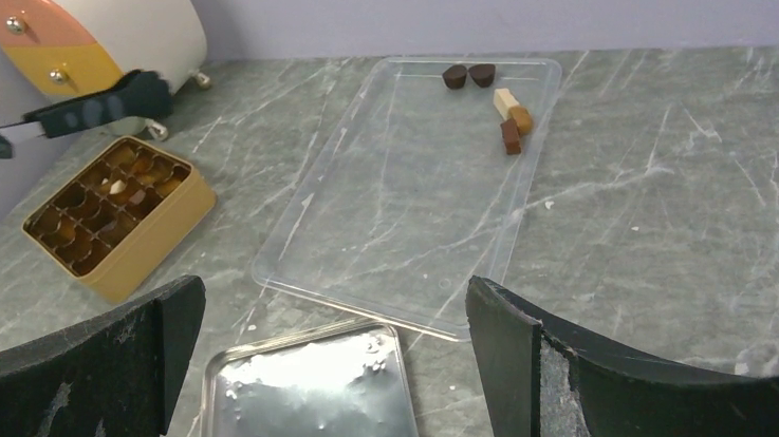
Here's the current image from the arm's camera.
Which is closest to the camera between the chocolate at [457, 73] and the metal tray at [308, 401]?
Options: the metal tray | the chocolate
the metal tray
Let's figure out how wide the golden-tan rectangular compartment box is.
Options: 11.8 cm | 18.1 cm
18.1 cm
